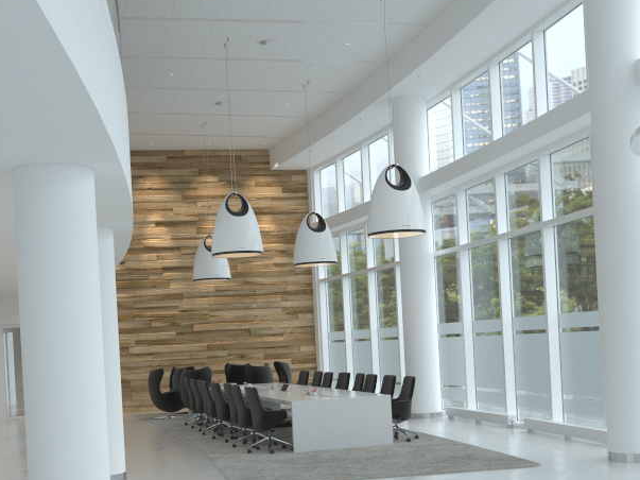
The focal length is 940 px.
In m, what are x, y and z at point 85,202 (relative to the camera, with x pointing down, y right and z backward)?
(-0.30, -1.90, -7.62)

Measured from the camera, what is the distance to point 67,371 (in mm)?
7322

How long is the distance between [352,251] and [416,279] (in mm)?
5357

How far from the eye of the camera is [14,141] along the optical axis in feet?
22.0

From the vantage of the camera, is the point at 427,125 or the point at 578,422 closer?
the point at 578,422

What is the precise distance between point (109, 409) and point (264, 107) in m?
11.0

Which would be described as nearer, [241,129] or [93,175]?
[93,175]

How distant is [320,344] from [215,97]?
7.86 m

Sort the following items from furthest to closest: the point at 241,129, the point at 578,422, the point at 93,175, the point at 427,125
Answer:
the point at 241,129
the point at 427,125
the point at 578,422
the point at 93,175

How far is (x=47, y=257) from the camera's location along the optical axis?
7.40 metres

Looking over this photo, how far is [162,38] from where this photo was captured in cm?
1594

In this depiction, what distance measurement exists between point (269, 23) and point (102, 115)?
968cm

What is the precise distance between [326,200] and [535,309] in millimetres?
10522

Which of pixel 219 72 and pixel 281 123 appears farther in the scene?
pixel 281 123

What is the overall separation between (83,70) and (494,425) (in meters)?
12.0

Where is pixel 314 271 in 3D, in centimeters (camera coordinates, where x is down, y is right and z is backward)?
(84, -14, -2500)

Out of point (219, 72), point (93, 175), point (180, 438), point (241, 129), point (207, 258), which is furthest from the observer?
point (241, 129)

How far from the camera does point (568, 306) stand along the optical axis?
1402cm

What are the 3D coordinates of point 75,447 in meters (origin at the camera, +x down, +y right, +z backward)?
(1.64, -1.94, -7.27)

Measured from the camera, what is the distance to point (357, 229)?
75.4 feet

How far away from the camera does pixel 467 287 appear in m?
17.4

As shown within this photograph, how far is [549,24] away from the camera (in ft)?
47.7

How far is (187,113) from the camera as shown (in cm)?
2092
